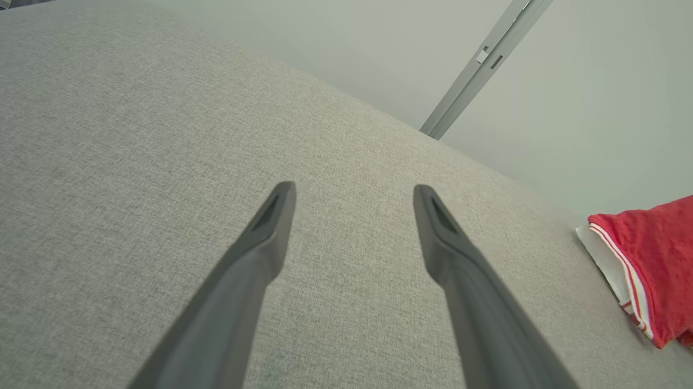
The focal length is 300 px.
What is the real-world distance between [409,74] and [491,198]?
416 millimetres

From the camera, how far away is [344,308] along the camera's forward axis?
0.196m

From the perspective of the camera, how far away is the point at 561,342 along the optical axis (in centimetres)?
26.1

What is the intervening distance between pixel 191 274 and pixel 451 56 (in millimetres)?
688

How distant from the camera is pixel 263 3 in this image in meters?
0.606

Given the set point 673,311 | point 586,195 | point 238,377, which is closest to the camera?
point 238,377

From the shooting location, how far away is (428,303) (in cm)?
22.6

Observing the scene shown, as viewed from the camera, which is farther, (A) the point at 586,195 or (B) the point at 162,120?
(A) the point at 586,195

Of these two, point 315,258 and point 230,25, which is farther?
point 230,25

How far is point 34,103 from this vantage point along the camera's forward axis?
19.1 cm

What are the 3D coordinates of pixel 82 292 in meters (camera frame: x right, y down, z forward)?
(-0.129, 0.048, 0.142)

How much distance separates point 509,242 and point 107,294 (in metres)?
0.353

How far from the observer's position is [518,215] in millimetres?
392

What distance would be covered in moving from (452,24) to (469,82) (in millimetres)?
143

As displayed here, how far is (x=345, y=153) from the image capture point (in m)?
0.304

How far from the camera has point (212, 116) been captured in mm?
254

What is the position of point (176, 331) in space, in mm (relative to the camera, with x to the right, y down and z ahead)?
(-33, 27, 58)

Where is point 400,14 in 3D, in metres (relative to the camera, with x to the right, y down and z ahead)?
(0.118, -0.386, 0.606)

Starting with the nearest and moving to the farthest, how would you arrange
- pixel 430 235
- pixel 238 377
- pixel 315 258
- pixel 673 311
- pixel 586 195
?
1. pixel 238 377
2. pixel 430 235
3. pixel 315 258
4. pixel 673 311
5. pixel 586 195

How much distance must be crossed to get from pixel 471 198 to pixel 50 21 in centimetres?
48.7

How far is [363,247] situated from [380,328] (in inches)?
2.31

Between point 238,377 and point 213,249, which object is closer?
point 238,377

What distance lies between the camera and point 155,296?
0.154 metres
